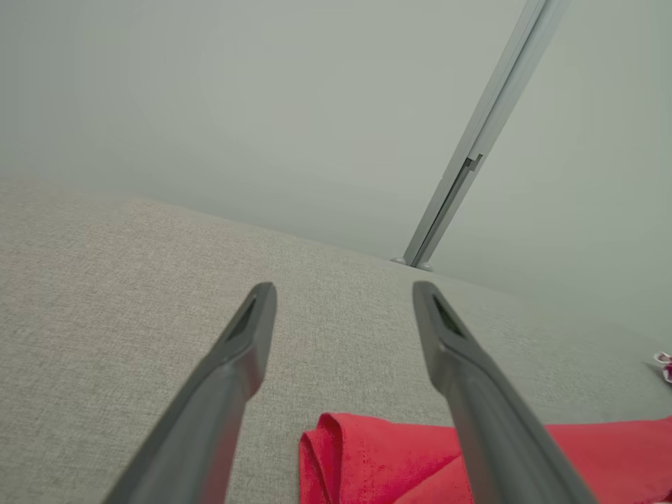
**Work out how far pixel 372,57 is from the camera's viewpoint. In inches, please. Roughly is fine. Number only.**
23

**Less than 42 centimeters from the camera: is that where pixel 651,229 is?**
Nope.

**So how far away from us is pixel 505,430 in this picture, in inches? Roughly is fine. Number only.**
2

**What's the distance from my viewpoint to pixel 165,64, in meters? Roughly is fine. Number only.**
0.59

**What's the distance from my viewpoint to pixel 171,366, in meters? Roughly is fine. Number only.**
0.22

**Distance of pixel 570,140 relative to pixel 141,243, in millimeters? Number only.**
779

